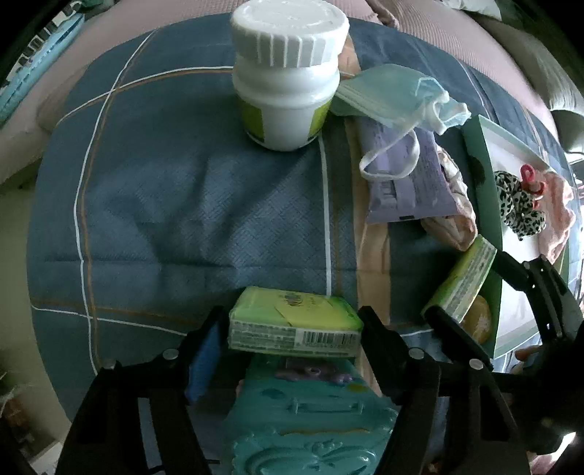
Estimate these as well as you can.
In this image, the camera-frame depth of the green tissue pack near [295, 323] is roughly 9.5 centimeters.
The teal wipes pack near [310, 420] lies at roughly 6.5 centimeters from the camera.
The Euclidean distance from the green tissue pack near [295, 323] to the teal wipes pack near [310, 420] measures 4.3 centimeters.
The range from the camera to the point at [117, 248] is 12.5 centimeters.
